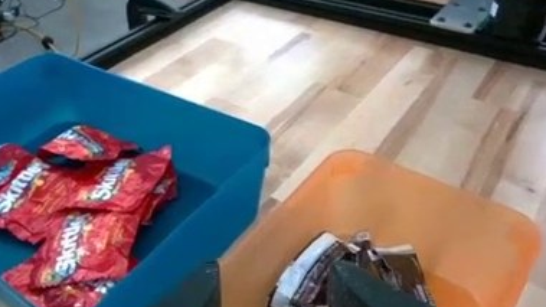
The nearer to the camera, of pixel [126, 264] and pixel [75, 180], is pixel [126, 264].
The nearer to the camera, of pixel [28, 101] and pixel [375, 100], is pixel [28, 101].
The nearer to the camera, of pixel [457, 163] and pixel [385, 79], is pixel [457, 163].
